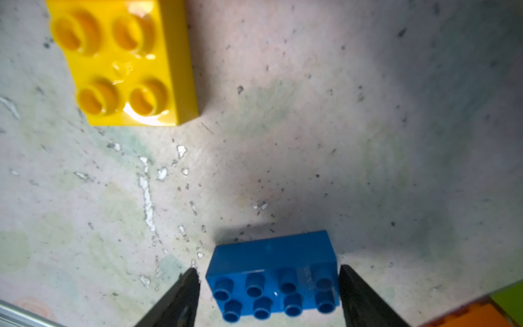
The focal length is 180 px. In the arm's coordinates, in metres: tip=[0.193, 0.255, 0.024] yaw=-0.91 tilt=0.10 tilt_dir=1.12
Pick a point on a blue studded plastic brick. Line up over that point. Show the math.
Blue studded plastic brick: pixel (269, 276)
Going straight down, the gripper lands at: (264, 273)
Offset right in the image ≈ 0.003 m
Offset up in the image ≈ 0.005 m
Image right, in the arm's axes = (cos(yaw), sin(yaw)) = (cos(-0.91), sin(-0.91)) = (0.614, -0.790)
Image up, in the arm's axes = (-sin(yaw), cos(yaw)) = (0.790, 0.614)
Move = offset right × image right + offset up × image up = 0.003 × (0.614, -0.790) + 0.005 × (0.790, 0.614) = (0.006, 0.001) m
Target = tip + move = (0.193, 0.255) + (0.006, 0.001) = (0.199, 0.256) m
Distance to move = √(0.006² + 0.001²) = 0.006 m
Lined up already (within 0.02 m)? 0.006 < 0.02, so yes
